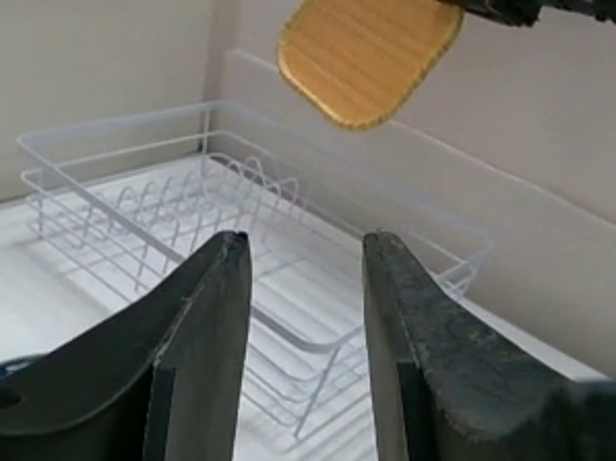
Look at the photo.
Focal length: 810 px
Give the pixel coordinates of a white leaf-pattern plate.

I can't tell, because I don't see any white leaf-pattern plate.

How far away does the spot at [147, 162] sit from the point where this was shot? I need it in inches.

Around 43.3 inches

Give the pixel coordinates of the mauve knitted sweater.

I don't see a mauve knitted sweater.

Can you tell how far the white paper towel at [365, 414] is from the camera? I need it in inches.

The camera can't see the white paper towel from here.

